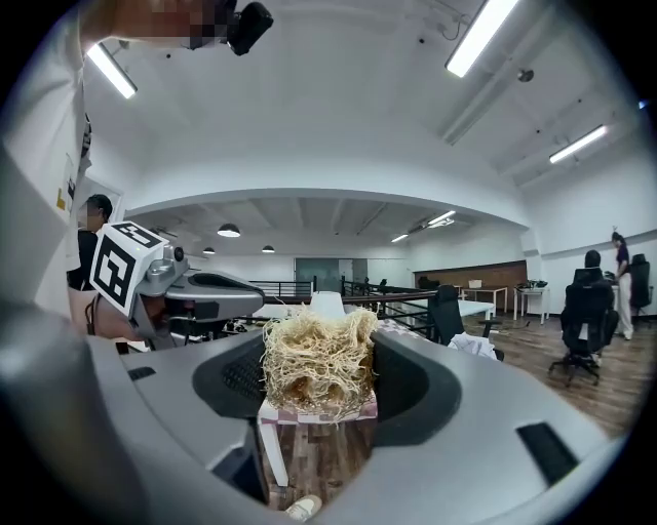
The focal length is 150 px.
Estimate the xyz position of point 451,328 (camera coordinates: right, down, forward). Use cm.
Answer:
(121.7, 69.0, 118.2)

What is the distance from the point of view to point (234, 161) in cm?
158.0

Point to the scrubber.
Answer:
[316,362]

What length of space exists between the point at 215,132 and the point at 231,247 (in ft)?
19.66

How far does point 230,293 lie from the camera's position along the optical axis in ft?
0.48

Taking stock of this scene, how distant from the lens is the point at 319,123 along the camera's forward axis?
1.71 metres

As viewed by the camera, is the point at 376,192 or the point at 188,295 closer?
the point at 188,295

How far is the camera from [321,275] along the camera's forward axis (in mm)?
7349

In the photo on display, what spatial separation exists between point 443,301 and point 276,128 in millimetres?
2857

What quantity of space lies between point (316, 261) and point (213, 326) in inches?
282.88

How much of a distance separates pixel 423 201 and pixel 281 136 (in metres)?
2.01

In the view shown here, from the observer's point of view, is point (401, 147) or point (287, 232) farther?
point (287, 232)

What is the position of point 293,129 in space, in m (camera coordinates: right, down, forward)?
(-0.421, -1.676, 1.674)

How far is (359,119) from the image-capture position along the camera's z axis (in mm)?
1773

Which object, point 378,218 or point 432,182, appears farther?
point 378,218

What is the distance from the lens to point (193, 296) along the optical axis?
0.392 feet

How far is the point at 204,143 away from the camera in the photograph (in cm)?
157.9

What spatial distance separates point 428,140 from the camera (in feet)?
6.10
